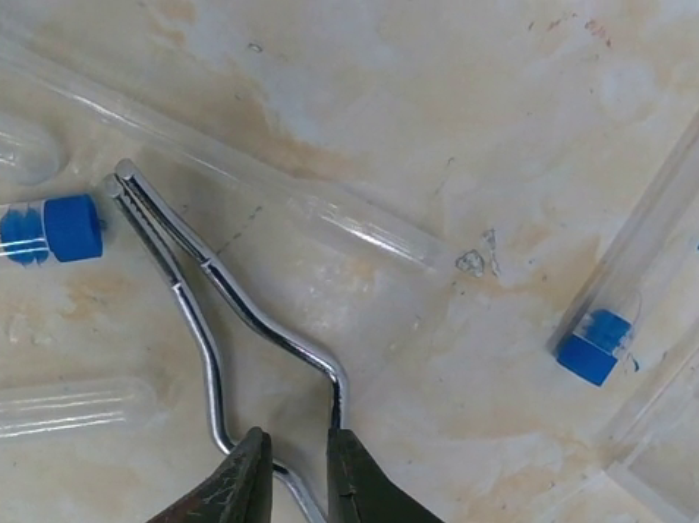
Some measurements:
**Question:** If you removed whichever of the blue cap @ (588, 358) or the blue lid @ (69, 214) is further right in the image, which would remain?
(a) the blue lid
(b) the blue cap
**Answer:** (a)

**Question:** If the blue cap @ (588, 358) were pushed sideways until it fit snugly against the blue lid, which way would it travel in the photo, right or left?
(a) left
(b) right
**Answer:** (a)

